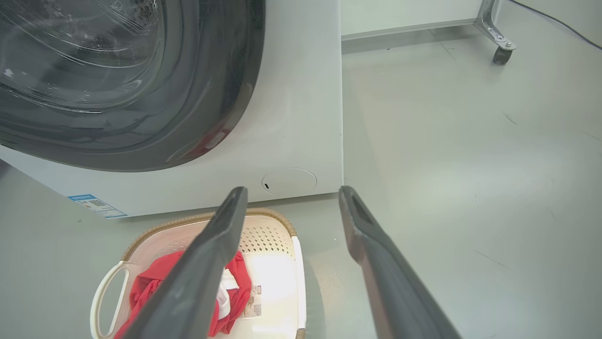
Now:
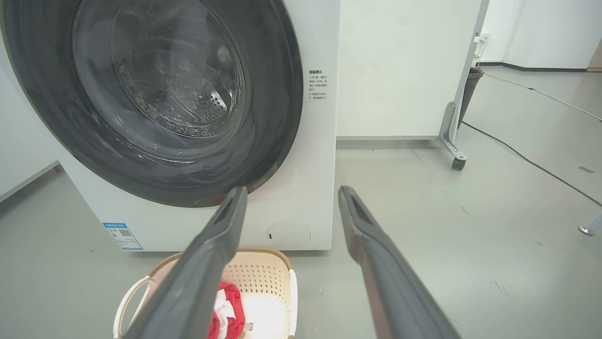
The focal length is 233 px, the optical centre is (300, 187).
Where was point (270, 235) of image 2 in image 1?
[266, 185]
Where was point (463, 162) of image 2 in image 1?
[508, 52]
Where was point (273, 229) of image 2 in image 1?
[268, 177]
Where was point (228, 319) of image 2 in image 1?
[230, 292]
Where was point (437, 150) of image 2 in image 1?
[473, 40]
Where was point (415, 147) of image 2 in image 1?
[444, 38]
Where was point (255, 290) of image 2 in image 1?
[258, 249]
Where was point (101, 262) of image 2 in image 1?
[92, 232]
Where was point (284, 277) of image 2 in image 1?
[289, 238]
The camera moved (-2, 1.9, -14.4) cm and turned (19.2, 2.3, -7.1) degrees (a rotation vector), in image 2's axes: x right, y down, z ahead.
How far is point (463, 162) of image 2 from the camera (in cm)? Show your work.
Same point in image 1: (508, 52)
Lens distortion: too large to triangulate
Estimated depth ≈ 93.5 cm
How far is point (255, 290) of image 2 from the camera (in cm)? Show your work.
Same point in image 1: (258, 249)
Lens distortion: small
With the camera's turn undone = (258, 249) rotated by (-19.2, -2.3, 7.1) degrees = (226, 338)
Parallax in y = 338 − 290 = 48 px
Pixels from centre = 338 − 187 = 151 px
Depth = (focal length × move down − pixels from centre × move ahead) ÷ parallax = (233 × 1.9 − 151 × (-14.4)) ÷ 48 = (442.7 − (-2174.4)) ÷ 48 = 2617.1 ÷ 48 = 54.5 cm
